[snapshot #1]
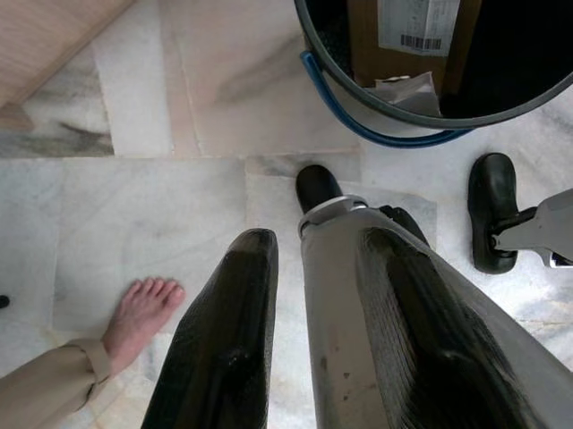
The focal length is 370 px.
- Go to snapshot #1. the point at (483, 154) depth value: 24 in
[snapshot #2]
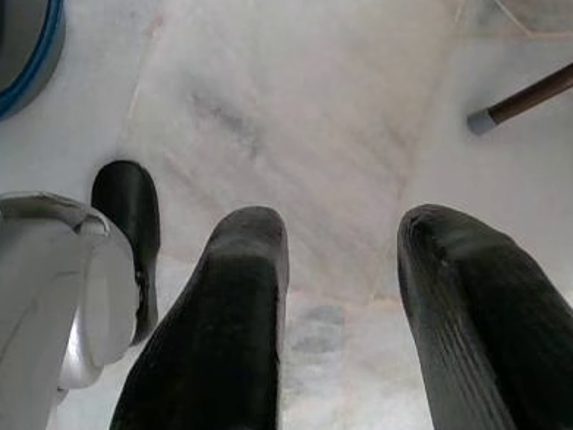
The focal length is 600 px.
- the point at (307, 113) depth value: 27 in
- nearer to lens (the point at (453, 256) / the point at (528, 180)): The point at (453, 256)
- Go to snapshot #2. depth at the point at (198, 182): 26 in
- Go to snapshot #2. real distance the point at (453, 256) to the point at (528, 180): 28 in
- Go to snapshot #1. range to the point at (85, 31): 21 in
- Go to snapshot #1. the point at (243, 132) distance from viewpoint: 25 in
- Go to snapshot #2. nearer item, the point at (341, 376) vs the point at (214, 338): The point at (214, 338)
